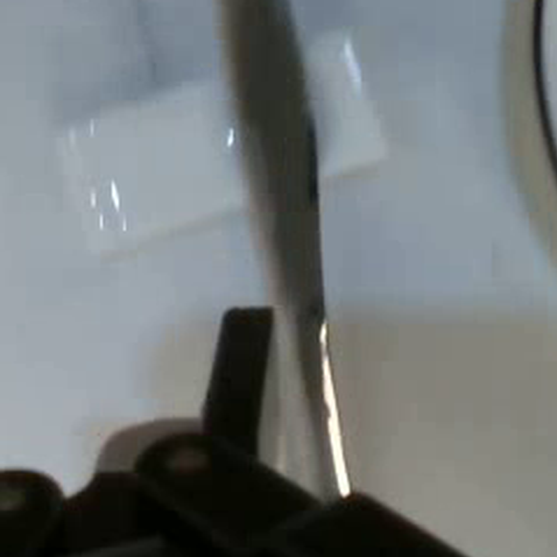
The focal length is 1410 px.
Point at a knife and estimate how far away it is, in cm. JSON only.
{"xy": [259, 36], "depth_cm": 32.0}
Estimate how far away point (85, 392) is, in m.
0.328
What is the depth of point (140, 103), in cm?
31.5
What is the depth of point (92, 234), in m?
0.315
